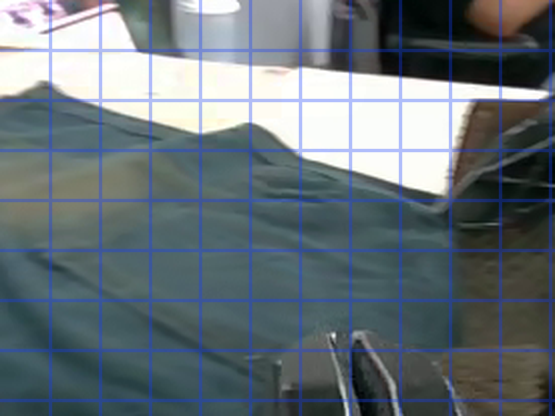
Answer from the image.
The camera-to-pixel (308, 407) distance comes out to 72 mm.
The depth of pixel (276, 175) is 393 mm.
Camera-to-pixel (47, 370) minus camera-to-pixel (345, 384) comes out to 153 mm.
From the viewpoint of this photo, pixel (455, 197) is 235 mm away.
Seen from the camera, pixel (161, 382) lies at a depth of 228 mm.
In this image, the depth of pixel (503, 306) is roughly 226 mm.
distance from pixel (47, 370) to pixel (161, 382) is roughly 35 mm
